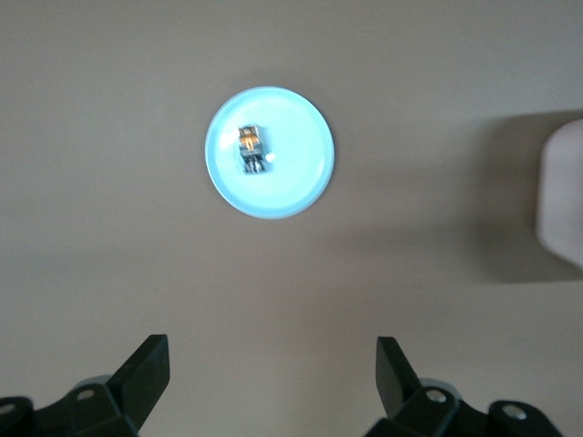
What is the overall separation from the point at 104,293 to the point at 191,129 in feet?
1.009

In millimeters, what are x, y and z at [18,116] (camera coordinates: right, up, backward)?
(-416, 159, -528)

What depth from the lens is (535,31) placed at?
0.483 meters

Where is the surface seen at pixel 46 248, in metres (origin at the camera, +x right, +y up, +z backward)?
(-0.403, -0.042, -0.568)

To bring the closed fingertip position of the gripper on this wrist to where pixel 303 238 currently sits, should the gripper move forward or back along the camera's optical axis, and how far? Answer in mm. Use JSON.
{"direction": "forward", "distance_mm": 387}

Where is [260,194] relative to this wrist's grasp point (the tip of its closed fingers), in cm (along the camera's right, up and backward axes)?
(-4.1, 10.4, -36.8)

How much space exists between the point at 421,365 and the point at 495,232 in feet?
0.816

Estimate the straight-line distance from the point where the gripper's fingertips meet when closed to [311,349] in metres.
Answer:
0.450

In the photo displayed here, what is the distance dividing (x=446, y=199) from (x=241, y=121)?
0.327m

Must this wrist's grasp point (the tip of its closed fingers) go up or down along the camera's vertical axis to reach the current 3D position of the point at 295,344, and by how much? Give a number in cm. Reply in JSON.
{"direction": "down", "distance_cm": 14.1}

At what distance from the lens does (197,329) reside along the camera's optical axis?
0.587 meters

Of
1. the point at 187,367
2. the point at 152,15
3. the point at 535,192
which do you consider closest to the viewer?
the point at 152,15

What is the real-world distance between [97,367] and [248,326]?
0.911ft

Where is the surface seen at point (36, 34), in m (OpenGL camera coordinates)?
(-0.370, 0.271, -0.504)

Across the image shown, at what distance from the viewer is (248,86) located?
0.509 metres

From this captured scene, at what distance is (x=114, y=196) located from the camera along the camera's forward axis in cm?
54.7

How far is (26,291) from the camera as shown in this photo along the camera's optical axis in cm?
58.4

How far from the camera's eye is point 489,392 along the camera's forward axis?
59.4 cm

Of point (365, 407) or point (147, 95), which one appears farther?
point (365, 407)

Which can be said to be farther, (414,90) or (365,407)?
(365,407)

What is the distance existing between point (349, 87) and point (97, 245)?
18.18 inches

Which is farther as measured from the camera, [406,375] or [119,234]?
[119,234]

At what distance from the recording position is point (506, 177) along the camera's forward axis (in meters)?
0.523

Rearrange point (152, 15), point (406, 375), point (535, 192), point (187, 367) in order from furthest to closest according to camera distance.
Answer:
point (187, 367) → point (535, 192) → point (152, 15) → point (406, 375)

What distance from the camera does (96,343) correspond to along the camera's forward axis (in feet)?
1.964

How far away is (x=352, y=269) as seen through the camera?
559mm

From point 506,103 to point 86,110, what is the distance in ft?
2.023
